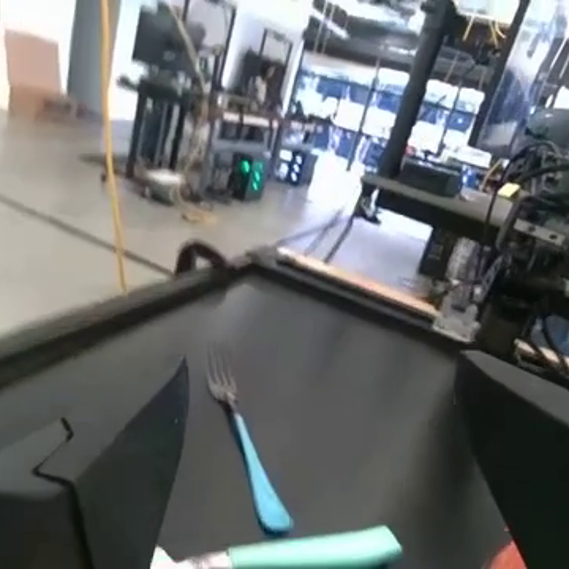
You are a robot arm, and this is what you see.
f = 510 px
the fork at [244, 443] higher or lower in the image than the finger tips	lower
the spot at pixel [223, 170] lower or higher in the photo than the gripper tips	higher
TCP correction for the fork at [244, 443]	3.9 cm left, 18.6 cm down
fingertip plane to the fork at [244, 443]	22.6 cm
